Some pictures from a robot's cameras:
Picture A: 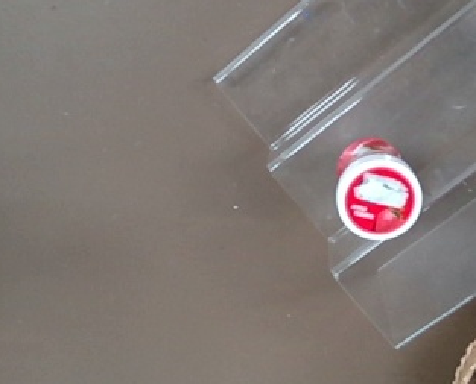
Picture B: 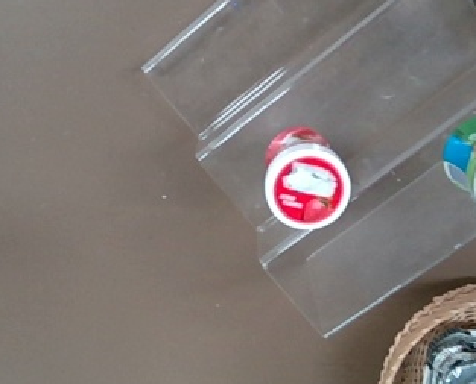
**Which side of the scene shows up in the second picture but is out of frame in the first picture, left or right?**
Right

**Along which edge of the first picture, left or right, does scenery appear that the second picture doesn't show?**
Left

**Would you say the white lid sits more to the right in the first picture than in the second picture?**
Yes

